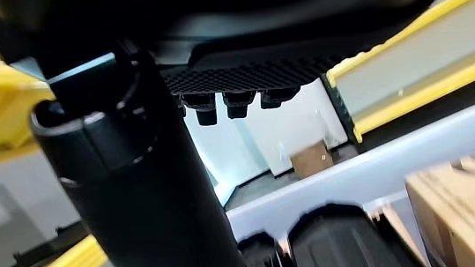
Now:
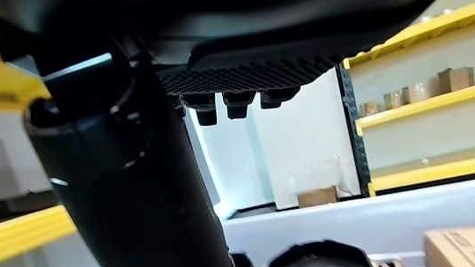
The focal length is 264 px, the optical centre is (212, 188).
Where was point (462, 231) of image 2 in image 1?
[433, 169]
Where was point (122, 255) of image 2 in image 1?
on the gripper
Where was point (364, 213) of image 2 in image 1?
[353, 172]
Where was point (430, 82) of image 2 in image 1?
hidden
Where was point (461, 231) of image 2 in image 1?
[433, 169]
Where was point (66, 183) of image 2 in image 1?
on the gripper
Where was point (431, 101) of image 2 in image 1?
hidden
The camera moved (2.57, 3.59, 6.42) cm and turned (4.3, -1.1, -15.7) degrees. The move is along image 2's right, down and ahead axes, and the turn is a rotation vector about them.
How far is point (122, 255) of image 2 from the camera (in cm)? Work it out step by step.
In image 1: it moves with the camera, so can't triangulate
Depth by eye ≈ 6.9 cm
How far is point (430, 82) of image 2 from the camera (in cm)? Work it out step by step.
In image 1: hidden, so can't triangulate
Depth by eye ≈ 145.9 cm
